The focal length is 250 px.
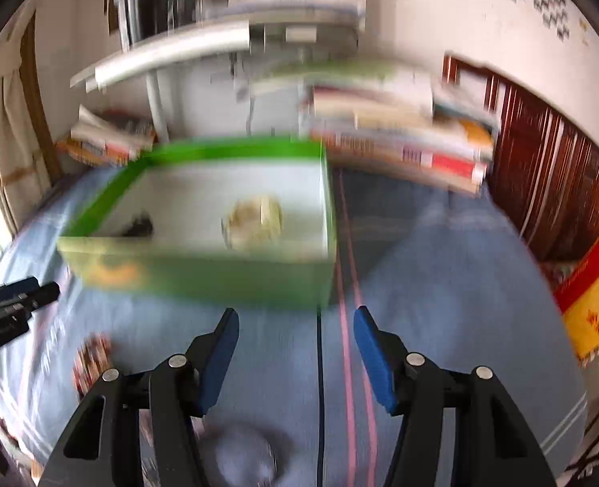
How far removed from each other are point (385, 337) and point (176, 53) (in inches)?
13.64

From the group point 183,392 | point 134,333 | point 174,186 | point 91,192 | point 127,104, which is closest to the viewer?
point 183,392

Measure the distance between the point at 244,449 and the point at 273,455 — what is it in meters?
0.021

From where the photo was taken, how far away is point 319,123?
12.95 inches

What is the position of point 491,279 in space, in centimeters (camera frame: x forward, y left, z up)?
(22.5, -22.6, -4.1)

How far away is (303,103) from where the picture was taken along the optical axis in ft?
1.177

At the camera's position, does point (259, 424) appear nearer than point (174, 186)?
Yes

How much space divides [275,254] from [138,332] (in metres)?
0.156

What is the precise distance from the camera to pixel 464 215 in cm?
30.3

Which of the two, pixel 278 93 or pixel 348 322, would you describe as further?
pixel 278 93

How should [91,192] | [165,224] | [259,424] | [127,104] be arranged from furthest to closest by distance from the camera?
1. [127,104]
2. [91,192]
3. [165,224]
4. [259,424]

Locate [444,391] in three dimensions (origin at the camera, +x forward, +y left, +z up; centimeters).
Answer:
(6.1, -4.9, -4.9)

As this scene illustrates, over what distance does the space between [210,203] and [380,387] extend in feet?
1.017

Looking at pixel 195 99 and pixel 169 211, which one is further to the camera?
pixel 195 99

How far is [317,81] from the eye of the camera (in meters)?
0.249

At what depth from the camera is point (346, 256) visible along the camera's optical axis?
0.250 m

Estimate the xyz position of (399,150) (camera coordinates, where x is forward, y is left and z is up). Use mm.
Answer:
(344, -156, 145)

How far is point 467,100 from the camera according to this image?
0.868 ft

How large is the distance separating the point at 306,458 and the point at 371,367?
0.106m

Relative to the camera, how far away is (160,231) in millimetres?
279

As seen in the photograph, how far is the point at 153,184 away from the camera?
33.9 cm

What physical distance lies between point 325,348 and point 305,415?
56mm

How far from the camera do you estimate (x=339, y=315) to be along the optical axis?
202 millimetres
